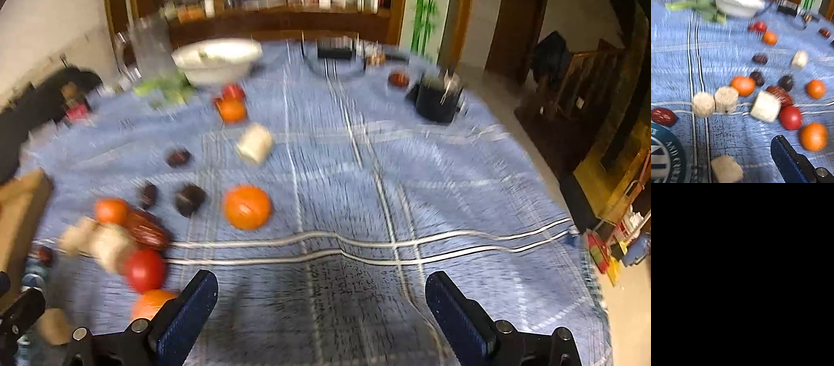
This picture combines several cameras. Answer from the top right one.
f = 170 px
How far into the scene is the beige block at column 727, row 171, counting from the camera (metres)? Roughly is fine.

Approximately 0.14 metres

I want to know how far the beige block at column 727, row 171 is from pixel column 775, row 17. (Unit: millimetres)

Approximately 491 millimetres

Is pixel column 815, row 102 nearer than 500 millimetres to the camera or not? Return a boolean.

True

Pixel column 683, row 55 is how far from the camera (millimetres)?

Approximately 270 millimetres

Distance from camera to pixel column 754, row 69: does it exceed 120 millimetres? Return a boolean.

True

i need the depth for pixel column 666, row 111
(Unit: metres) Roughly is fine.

Approximately 0.17 metres

